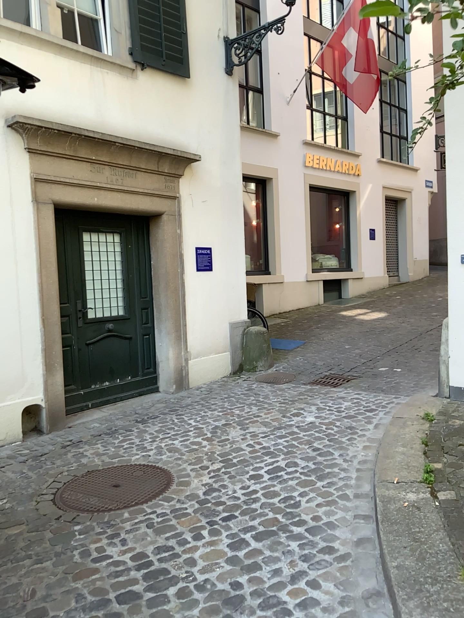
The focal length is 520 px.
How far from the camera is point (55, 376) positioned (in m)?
4.48

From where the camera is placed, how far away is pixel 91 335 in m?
4.92

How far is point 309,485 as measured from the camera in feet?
9.97

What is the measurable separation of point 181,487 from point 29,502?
2.98ft

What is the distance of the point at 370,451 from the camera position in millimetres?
3445

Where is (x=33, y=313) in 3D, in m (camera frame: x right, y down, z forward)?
(-1.66, 0.06, 4.30)

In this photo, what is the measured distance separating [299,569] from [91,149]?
3907 millimetres

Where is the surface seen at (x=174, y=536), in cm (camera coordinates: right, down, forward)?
(-29, 114, 256)

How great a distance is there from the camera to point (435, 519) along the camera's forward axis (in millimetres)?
2404

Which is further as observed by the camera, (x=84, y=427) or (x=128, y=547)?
(x=84, y=427)

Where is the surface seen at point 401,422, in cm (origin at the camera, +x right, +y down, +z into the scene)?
(126, 86, 386)

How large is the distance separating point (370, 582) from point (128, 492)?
1.54 m

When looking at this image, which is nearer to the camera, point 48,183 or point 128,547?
point 128,547

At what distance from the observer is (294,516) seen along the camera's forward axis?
2.69 metres

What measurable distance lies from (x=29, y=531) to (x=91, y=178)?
3.10m

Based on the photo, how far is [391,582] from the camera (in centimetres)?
200

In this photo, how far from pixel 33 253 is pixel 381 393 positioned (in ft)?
10.9

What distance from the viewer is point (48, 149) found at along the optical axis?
14.4 ft

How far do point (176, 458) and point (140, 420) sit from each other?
3.49ft

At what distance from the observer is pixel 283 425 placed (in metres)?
4.17
